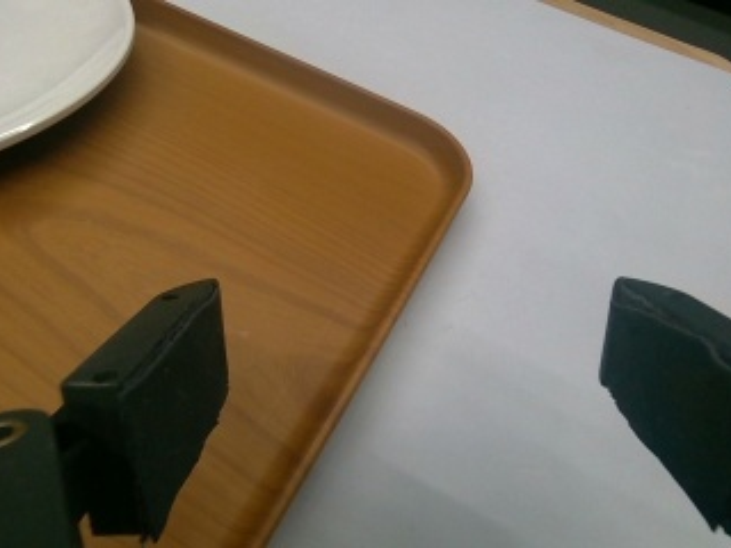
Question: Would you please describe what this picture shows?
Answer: Two dark gripper fingers are spread above a pale surface and a brown wood-patterned tray, with part of a white plate at the upper left.

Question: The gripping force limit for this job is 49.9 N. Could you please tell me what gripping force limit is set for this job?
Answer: The gripping force limit for this job is 49.9 N.

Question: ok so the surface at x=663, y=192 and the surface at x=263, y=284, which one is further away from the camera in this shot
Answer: the surface at x=663, y=192

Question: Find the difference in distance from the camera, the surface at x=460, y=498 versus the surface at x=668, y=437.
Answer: around 5.1 cm

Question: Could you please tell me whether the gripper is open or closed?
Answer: It is open.

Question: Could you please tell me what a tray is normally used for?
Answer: Carrying or serving food and dishes.

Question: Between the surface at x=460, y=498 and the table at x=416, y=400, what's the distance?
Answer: around 2.9 cm

